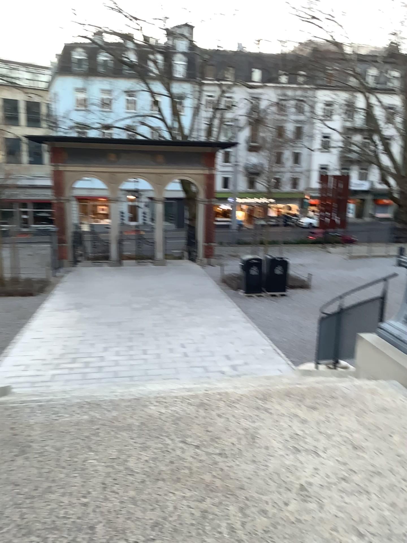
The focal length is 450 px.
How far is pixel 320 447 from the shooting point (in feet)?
8.92

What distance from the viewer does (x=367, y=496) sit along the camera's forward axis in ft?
7.53

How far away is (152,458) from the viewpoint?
8.47 ft

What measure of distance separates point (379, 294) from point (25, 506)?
3772 millimetres

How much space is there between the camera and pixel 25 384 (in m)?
3.55

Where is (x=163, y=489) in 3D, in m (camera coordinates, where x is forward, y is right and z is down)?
(2.32, -0.20, 1.15)

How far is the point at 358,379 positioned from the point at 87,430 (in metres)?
2.20

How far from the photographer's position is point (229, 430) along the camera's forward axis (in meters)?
2.89

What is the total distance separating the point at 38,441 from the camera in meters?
2.73

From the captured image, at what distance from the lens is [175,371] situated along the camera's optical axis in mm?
3902

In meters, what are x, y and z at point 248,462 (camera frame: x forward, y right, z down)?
(2.56, 0.26, 1.12)

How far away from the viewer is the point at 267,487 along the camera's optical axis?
2.35 m

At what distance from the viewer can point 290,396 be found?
335cm

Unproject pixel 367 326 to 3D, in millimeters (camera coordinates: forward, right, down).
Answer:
(4535, 1653, 615)

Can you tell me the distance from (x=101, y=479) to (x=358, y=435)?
1.60 metres

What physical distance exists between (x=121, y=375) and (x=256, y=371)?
4.00 feet
